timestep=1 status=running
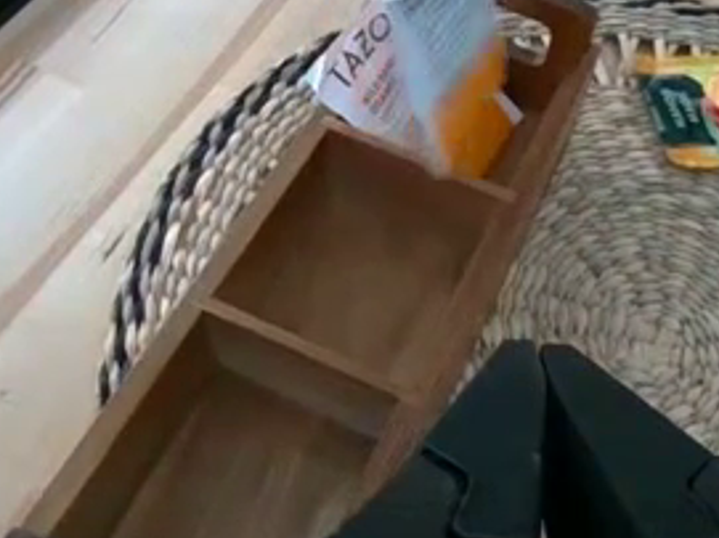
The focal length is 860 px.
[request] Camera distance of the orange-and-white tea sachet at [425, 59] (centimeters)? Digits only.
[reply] 27.4
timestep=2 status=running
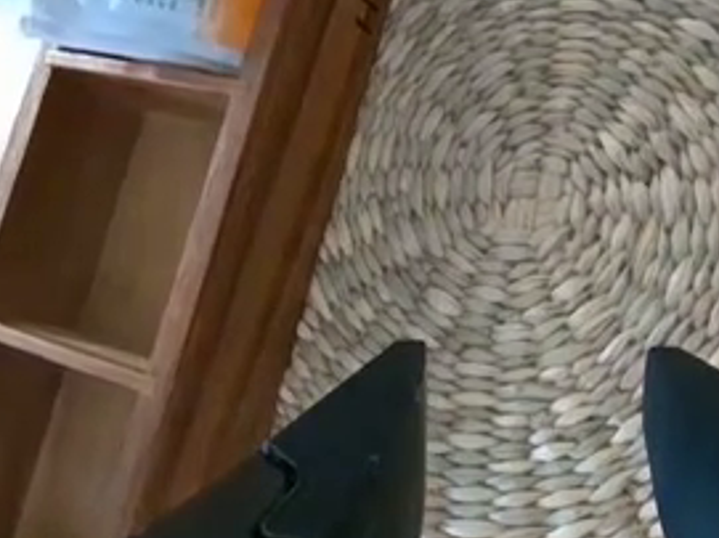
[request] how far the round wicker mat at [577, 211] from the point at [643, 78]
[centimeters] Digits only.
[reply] 4.0
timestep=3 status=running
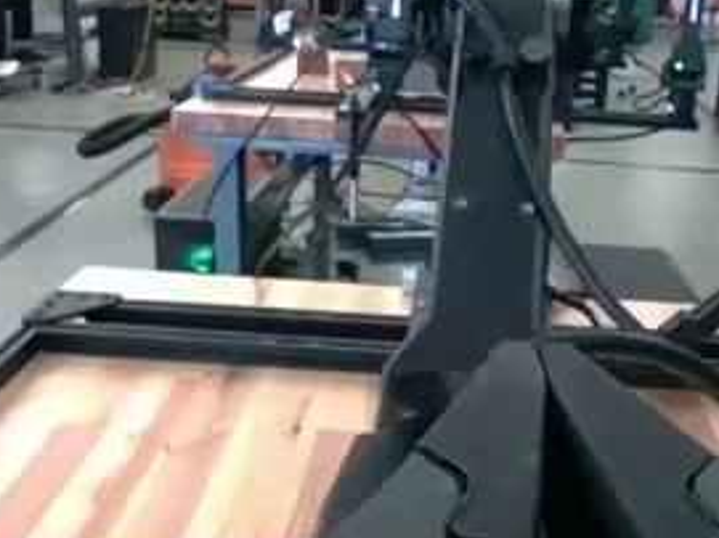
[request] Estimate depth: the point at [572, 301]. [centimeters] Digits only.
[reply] 83.8
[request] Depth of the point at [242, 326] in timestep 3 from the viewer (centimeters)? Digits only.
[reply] 82.5
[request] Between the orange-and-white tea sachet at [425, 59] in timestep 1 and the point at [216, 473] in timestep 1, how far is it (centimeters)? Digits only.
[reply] 14.3
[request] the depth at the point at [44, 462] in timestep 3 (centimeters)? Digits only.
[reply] 62.9
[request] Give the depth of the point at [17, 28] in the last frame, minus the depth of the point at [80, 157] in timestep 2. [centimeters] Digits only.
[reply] 498.3
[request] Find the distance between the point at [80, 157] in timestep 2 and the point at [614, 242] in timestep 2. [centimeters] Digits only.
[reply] 15.6
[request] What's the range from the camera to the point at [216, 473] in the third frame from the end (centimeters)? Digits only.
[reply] 26.8
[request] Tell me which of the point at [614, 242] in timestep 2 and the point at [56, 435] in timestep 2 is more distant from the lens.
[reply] point at [56, 435] in timestep 2
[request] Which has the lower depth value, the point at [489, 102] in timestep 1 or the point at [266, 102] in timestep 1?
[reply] point at [489, 102] in timestep 1
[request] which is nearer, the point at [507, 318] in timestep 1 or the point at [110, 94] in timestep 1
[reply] point at [507, 318] in timestep 1
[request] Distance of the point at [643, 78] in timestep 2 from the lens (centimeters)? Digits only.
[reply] 21.9
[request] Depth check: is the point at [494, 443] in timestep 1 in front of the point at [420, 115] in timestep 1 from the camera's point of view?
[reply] Yes.
